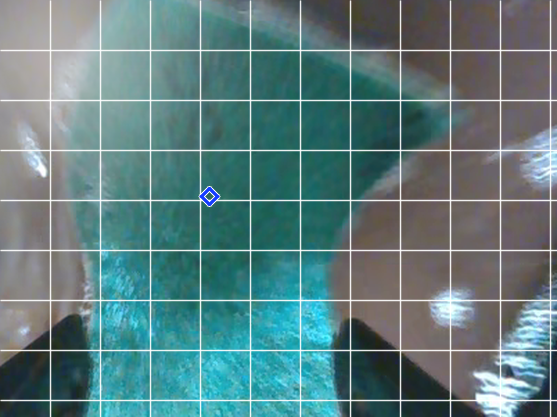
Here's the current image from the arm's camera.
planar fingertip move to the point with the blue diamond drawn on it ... 0 millimetres to the right, 24 millimetres up
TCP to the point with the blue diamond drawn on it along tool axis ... 20 millimetres
